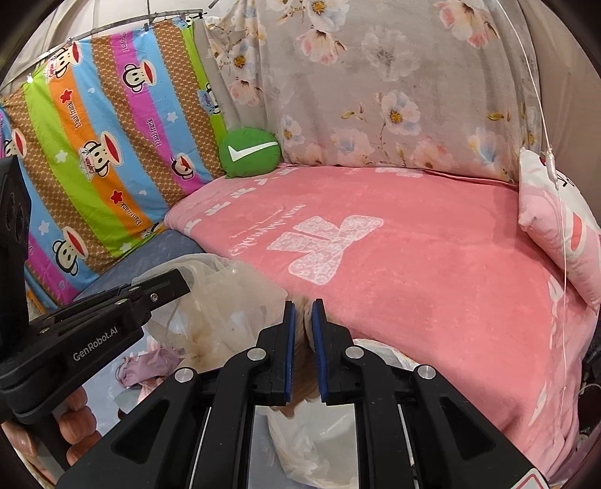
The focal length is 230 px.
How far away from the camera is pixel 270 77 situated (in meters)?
0.877

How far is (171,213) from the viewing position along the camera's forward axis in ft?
3.439

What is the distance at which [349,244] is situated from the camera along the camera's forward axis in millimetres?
536

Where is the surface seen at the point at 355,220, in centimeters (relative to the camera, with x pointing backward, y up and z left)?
(-61.2, 8.7, -14.4)

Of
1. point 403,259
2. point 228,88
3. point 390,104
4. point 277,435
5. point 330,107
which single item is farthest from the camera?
point 228,88

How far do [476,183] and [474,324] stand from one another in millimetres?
586

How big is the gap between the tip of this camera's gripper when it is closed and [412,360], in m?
0.277

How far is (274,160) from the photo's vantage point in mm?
1218

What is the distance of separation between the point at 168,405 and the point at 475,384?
0.371 metres

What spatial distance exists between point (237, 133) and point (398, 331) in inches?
50.34

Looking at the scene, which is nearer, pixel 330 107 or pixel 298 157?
pixel 330 107

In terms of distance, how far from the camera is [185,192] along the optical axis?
3.627 feet

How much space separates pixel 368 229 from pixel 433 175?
1.413 ft

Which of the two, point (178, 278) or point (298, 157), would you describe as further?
point (298, 157)

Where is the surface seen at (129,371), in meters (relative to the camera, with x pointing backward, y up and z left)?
(-0.310, -0.228, 0.333)

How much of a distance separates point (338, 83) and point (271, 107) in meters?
0.432

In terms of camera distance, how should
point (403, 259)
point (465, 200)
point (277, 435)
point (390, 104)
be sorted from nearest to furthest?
point (277, 435)
point (403, 259)
point (465, 200)
point (390, 104)

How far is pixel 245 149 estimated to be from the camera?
46.02 inches

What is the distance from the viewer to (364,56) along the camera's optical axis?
1.911 ft

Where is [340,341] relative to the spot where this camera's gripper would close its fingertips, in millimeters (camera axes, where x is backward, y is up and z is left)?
(41, 1, -15)

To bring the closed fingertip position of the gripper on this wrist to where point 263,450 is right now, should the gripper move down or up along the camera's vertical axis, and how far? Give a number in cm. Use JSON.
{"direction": "down", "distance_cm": 25.0}

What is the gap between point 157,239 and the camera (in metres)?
1.001

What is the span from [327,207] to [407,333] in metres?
0.478

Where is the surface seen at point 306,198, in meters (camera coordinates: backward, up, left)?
(-0.799, 0.188, -0.016)

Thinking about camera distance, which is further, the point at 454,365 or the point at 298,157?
the point at 298,157

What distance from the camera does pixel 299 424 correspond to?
282 mm

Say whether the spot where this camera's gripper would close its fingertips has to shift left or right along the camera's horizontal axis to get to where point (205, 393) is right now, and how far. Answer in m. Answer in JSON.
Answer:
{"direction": "left", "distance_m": 0.034}
